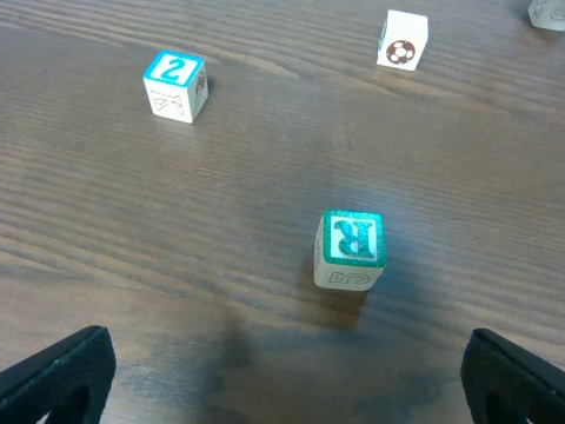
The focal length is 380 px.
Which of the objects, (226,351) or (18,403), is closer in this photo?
(18,403)

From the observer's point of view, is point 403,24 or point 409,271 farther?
point 403,24

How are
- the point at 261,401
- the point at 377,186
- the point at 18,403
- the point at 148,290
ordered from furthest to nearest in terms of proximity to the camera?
the point at 377,186
the point at 148,290
the point at 261,401
the point at 18,403

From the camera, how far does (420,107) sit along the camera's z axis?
280mm

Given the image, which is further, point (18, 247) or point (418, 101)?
point (418, 101)

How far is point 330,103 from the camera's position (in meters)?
0.276

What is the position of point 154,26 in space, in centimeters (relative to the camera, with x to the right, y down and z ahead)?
(-10.4, -15.1, 31.0)

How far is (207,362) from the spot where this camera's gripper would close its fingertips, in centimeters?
9.9

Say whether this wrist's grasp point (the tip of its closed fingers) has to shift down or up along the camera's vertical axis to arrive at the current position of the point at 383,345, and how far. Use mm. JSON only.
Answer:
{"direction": "down", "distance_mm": 32}

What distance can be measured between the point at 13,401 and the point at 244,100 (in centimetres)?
23.6

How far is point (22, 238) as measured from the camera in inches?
8.13

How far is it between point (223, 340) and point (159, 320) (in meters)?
0.033

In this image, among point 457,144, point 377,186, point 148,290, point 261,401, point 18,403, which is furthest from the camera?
point 457,144

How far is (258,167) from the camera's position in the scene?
241 millimetres

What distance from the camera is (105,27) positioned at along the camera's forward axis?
30.5 cm

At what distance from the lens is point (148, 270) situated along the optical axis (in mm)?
202

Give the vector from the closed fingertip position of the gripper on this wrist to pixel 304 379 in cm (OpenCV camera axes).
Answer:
(1.0, 4.5, 8.3)

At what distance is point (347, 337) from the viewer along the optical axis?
0.190m

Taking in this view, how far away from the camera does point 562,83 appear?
1.001 feet

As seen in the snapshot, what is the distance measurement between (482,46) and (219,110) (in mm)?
234

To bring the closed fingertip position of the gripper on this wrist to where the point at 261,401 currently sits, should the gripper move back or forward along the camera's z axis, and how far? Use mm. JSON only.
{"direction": "forward", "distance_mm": 78}

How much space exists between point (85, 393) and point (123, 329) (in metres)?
0.109

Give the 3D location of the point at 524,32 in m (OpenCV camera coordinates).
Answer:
(0.219, -0.162, 0.341)

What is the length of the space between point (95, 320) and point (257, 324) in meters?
0.079

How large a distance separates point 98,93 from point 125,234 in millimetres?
118

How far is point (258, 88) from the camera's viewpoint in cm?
27.9

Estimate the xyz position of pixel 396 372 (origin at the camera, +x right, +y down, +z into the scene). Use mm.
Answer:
(55, 77, 183)
